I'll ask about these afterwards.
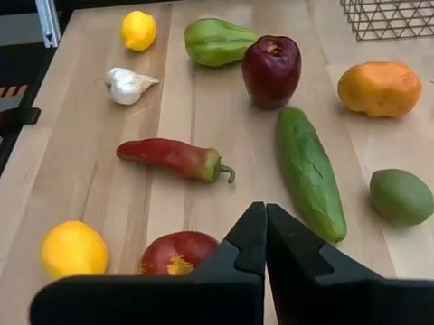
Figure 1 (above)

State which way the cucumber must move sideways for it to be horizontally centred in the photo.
left
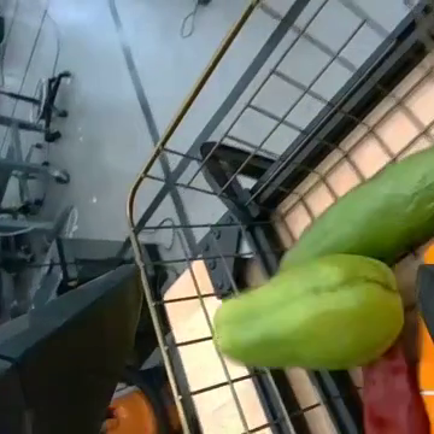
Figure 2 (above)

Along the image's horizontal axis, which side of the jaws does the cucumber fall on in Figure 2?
right
